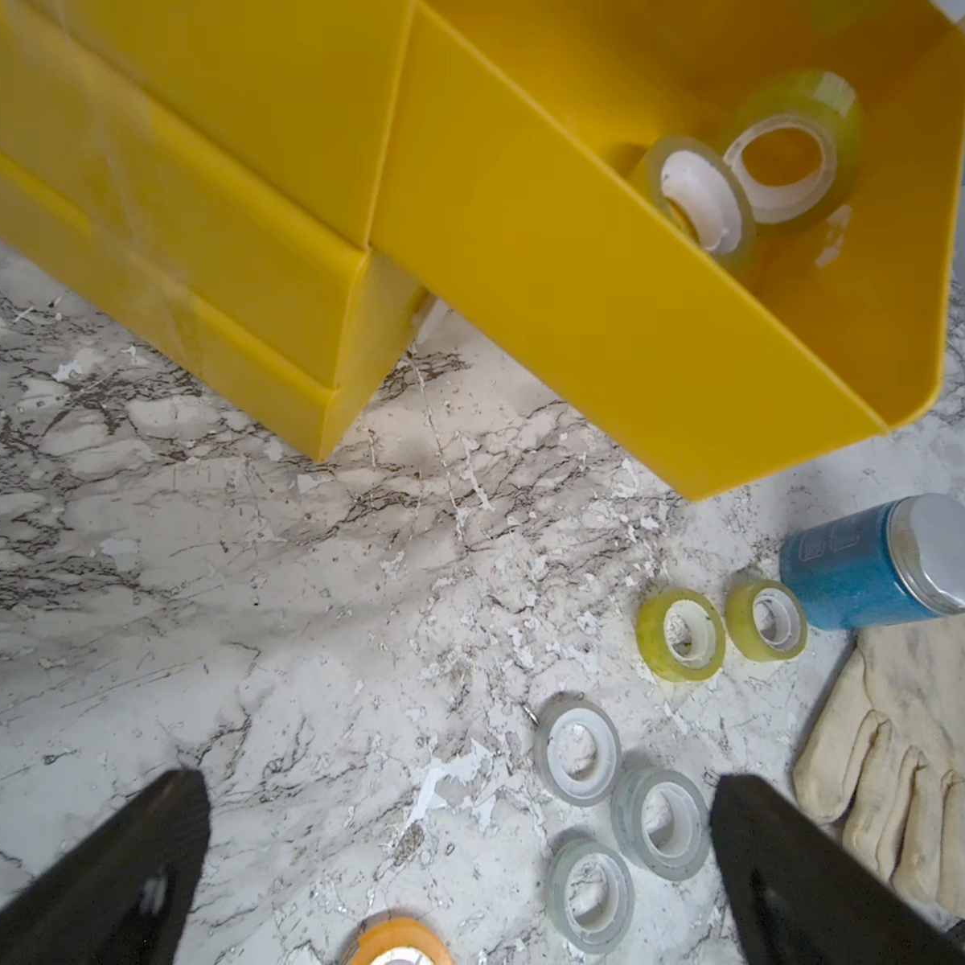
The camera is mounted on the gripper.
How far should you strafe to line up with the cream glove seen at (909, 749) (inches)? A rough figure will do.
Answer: 11 in right.
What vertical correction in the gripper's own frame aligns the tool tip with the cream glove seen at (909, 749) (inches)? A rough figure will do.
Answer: 8 in down.
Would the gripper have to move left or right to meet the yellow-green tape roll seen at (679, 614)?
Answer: Right.
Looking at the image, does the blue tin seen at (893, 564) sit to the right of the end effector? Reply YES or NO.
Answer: YES.
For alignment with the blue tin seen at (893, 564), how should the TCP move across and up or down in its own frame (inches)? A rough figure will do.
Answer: 9 in right; 3 in down.
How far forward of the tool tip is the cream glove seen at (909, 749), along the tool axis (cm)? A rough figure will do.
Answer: 17 cm.
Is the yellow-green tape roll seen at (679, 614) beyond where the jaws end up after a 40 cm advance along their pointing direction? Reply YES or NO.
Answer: NO.
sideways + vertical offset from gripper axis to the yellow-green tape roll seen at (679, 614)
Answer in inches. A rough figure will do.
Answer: 5 in right; 5 in down.
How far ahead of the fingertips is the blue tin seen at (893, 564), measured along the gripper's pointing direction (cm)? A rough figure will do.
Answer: 18 cm.
